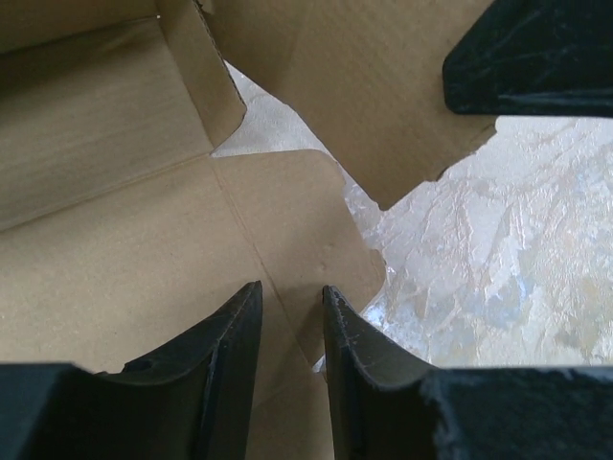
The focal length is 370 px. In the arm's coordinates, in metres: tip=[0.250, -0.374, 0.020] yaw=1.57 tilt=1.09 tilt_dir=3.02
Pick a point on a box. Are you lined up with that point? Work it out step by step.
Box: at (130, 234)
Spot straight below the gripper: (288, 296)
Error right in the picture ≈ -0.062 m
Error up in the picture ≈ 0.022 m
Picture right, in the arm's axes = (cos(yaw), sin(yaw)) = (cos(1.57), sin(1.57)) = (0.001, 1.000)
Picture up, in the arm's axes = (-sin(yaw), cos(yaw)) = (-1.000, 0.001)
Move = error right × picture right + error up × picture up = -0.062 × (0.001, 1.000) + 0.022 × (-1.000, 0.001) = (-0.022, -0.062) m
Goal = tip + move = (0.250, -0.374) + (-0.022, -0.062) = (0.228, -0.436) m
Distance to move = √((-0.022)² + (-0.062)²) = 0.066 m
Lined up (within 0.02 m)? 0.066 ≥ 0.02, so no
